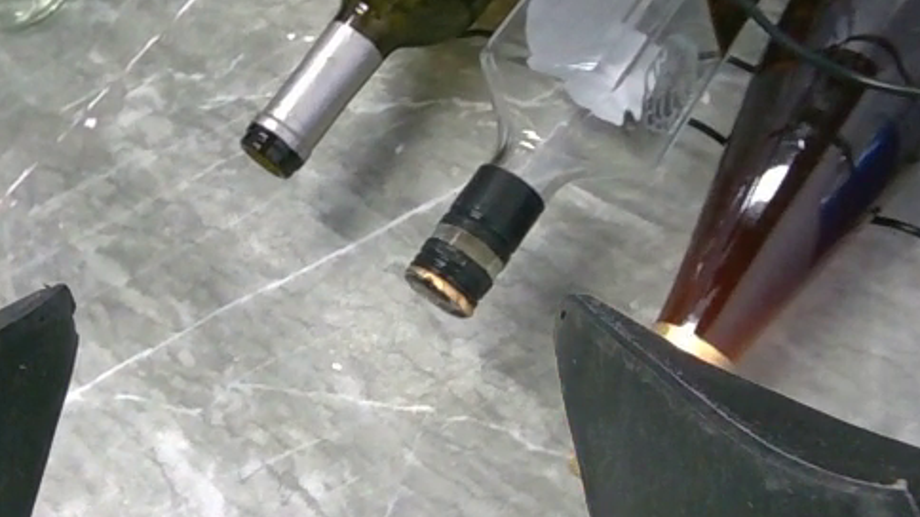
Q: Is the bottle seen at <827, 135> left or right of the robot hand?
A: Right
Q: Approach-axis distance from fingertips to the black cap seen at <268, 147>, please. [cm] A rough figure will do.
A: 16 centimetres
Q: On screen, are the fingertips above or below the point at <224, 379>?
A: Above
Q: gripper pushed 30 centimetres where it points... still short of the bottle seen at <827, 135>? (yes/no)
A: No
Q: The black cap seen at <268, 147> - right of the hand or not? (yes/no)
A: No
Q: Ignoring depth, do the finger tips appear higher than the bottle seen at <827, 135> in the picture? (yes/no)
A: No
